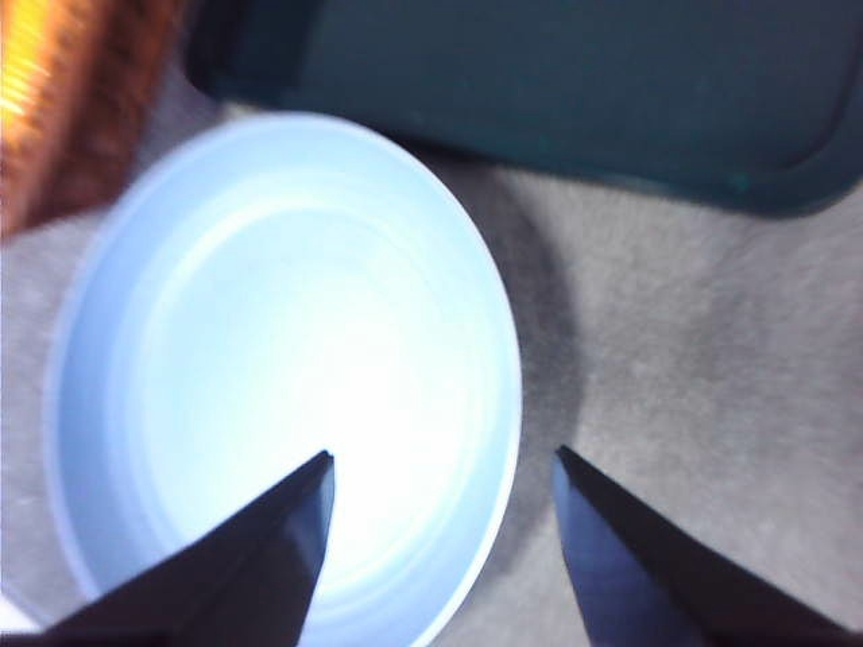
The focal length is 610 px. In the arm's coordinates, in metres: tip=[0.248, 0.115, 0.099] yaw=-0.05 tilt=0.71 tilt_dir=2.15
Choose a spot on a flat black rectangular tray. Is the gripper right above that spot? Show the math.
Flat black rectangular tray: at (538, 82)
Going straight down, the gripper lands at: (525, 460)
Error right in the picture ~ -0.001 m
Error up in the picture ~ 0.125 m
Picture right, in the arm's axes = (cos(yaw), sin(yaw)) = (cos(-0.05), sin(-0.05)) = (0.999, -0.050)
Picture up, in the arm's axes = (-sin(yaw), cos(yaw)) = (0.050, 0.999)
Move = error right * picture right + error up * picture up = -0.001 * (0.999, -0.050) + 0.125 * (0.050, 0.999) = (0.005, 0.125) m
New position = tip + move = (0.248, 0.115) + (0.005, 0.125) = (0.253, 0.240) m
Length of the move = sqrt(0.005**2 + 0.125**2) = 0.125 m
Lined up (within 0.02 m)? 0.125 >= 0.02, so no
